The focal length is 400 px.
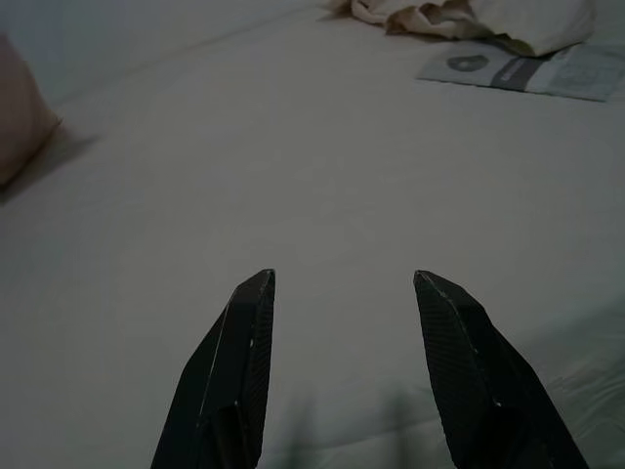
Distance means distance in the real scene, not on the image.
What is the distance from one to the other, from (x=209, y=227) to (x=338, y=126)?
0.204 meters

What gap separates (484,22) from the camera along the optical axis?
0.551 metres

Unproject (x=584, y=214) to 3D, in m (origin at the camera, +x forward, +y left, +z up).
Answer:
(0.306, -0.213, 0.010)

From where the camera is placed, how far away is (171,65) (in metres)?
0.824

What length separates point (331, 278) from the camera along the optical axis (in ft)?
0.997

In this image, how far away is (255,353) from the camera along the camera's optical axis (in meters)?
0.079

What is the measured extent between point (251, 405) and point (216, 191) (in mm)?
367

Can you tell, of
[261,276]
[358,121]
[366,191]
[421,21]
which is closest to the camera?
[261,276]

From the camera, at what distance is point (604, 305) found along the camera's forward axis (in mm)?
258

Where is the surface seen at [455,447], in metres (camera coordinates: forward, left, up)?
(0.081, -0.030, -0.046)

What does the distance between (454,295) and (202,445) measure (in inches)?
2.46

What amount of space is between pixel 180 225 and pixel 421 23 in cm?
50.4

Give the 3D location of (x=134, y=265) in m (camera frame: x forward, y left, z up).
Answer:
(0.357, 0.162, -0.034)

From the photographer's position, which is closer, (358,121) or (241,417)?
(241,417)

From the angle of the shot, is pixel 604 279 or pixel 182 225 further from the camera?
pixel 182 225

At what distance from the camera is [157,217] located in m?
0.408

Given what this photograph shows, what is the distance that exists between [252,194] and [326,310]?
0.169m

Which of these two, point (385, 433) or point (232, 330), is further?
point (385, 433)

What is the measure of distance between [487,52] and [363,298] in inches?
17.36

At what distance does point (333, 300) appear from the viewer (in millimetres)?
288

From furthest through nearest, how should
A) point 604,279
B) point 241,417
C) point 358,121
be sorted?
point 358,121
point 604,279
point 241,417

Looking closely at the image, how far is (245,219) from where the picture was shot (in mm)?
377

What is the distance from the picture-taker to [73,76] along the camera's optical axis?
2.852 feet
